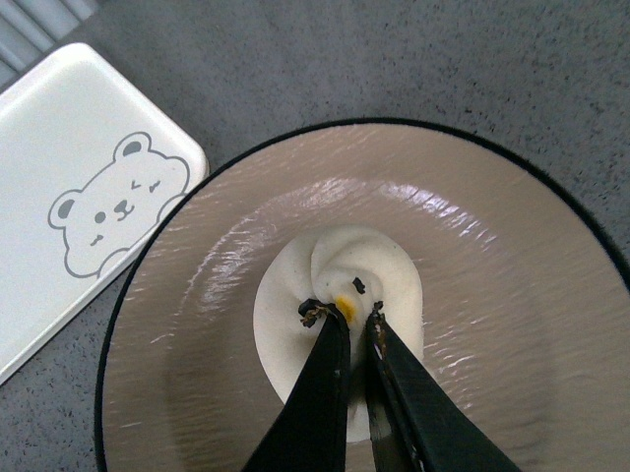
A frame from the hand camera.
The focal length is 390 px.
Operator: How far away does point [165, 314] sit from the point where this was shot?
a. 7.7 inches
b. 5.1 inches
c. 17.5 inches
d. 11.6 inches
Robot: a.
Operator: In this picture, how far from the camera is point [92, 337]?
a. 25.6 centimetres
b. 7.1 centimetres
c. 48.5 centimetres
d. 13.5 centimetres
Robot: a.
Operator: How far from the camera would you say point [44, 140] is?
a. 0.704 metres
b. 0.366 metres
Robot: b.
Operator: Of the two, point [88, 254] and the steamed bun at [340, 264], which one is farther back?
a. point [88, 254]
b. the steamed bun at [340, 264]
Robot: a.
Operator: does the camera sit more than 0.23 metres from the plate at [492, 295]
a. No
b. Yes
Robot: a.
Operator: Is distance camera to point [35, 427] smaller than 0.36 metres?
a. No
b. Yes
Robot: b.
